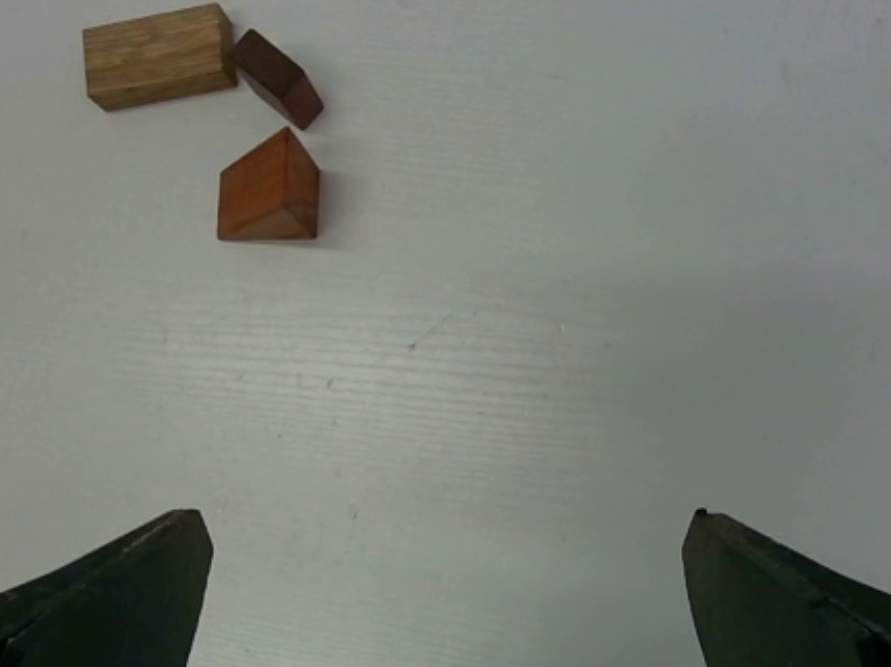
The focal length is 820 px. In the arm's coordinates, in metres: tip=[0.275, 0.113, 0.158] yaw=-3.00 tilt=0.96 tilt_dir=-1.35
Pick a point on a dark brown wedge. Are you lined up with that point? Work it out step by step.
Dark brown wedge: pixel (278, 77)
Spot straight below the gripper: (495, 513)
Offset right in the picture: about -0.077 m
Offset up in the picture: about 0.160 m
Picture right, in the arm's axes = (cos(yaw), sin(yaw)) = (cos(-3.00), sin(-3.00)) = (-0.990, -0.141)
Picture up, in the arm's axes = (-sin(yaw), cos(yaw)) = (0.141, -0.990)
Move = offset right * picture right + offset up * picture up = -0.077 * (-0.990, -0.141) + 0.160 * (0.141, -0.990) = (0.099, -0.148) m
Target = tip + move = (0.275, 0.113) + (0.099, -0.148) = (0.374, -0.035) m
Distance to move = sqrt(0.099^2 + (-0.148)^2) = 0.178 m
Lined up (within 0.02 m)? 0.178 >= 0.02, so no
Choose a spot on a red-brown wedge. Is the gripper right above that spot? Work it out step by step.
Red-brown wedge: pixel (272, 189)
Spot straight below the gripper: (495, 513)
Offset right in the picture: about -0.077 m
Offset up in the picture: about 0.116 m
Picture right, in the arm's axes = (cos(yaw), sin(yaw)) = (cos(-3.00), sin(-3.00)) = (-0.990, -0.141)
Picture up, in the arm's axes = (-sin(yaw), cos(yaw)) = (0.141, -0.990)
Move = offset right * picture right + offset up * picture up = -0.077 * (-0.990, -0.141) + 0.116 * (0.141, -0.990) = (0.093, -0.104) m
Target = tip + move = (0.275, 0.113) + (0.093, -0.104) = (0.368, 0.009) m
Distance to move = sqrt(0.093^2 + (-0.104)^2) = 0.140 m
Lined up (within 0.02 m)? 0.140 >= 0.02, so no
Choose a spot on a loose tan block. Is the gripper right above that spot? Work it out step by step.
Loose tan block: pixel (158, 54)
Spot straight below the gripper: (495, 513)
Offset right in the picture: about -0.133 m
Offset up in the picture: about 0.182 m
Picture right, in the arm's axes = (cos(yaw), sin(yaw)) = (cos(-3.00), sin(-3.00)) = (-0.990, -0.141)
Picture up, in the arm's axes = (-sin(yaw), cos(yaw)) = (0.141, -0.990)
Move = offset right * picture right + offset up * picture up = -0.133 * (-0.990, -0.141) + 0.182 * (0.141, -0.990) = (0.157, -0.161) m
Target = tip + move = (0.275, 0.113) + (0.157, -0.161) = (0.432, -0.048) m
Distance to move = sqrt(0.157^2 + (-0.161)^2) = 0.225 m
Lined up (within 0.02 m)? 0.225 >= 0.02, so no
